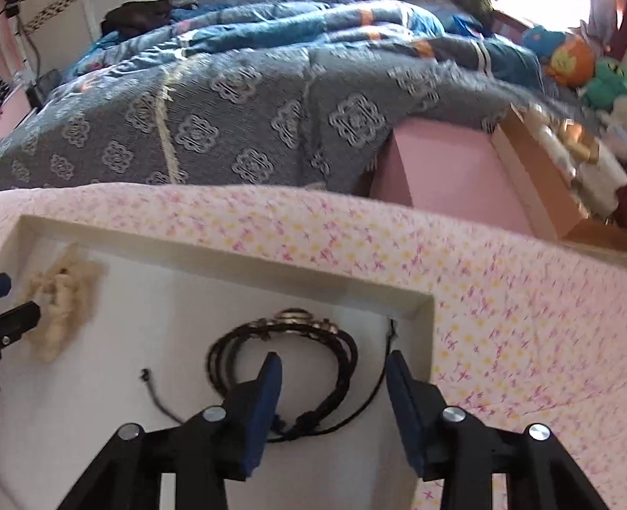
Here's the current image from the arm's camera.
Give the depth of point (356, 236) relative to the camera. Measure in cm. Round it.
roughly 19cm
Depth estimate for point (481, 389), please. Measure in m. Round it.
roughly 0.14m
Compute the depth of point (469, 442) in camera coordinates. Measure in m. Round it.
roughly 0.06m
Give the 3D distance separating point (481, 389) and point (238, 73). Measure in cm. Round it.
roughly 50cm
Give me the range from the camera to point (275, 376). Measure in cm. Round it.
roughly 10cm
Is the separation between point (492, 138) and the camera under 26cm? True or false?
false
